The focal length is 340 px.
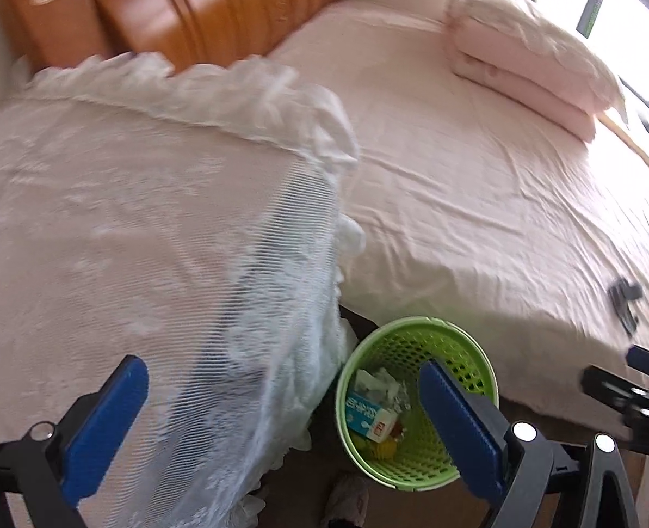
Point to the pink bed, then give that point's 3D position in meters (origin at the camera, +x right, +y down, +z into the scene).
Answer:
(478, 178), at (0.375, -0.204, 0.729)

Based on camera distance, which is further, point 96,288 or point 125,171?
point 125,171

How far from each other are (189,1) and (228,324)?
710mm

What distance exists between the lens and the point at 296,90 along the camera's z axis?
0.280 m

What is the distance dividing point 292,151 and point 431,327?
0.374m

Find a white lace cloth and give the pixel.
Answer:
(97, 244)

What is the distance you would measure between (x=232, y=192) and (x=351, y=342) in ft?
1.497

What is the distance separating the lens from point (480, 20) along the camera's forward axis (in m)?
0.772

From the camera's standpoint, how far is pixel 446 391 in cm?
9.6

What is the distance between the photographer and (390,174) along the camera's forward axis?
27.13 inches

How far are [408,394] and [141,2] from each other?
37.53 inches

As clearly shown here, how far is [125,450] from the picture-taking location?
14.3 centimetres

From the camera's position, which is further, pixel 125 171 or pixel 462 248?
pixel 462 248

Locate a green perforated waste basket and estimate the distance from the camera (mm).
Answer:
(467,351), 506 mm

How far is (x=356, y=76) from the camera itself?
0.878 m

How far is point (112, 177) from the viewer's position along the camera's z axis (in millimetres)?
236

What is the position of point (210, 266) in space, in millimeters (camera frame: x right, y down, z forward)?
(-73, 2, 205)

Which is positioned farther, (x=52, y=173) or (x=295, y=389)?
(x=295, y=389)

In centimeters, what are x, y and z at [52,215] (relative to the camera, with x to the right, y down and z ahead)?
(-22.8, -4.4, 21.3)

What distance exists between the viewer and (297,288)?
9.34 inches
